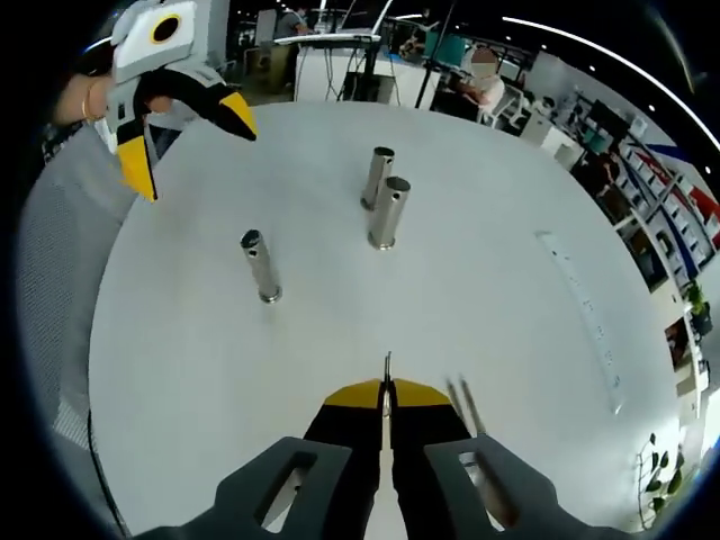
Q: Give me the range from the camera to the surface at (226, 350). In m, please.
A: 0.142 metres
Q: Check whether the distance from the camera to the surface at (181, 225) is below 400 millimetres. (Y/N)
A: Y
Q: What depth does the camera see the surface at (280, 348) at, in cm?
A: 15.3 centimetres
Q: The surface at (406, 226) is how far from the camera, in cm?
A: 24.1 centimetres
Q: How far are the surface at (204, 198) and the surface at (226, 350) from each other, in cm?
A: 18.5 centimetres
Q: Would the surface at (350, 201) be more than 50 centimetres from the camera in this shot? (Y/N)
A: N
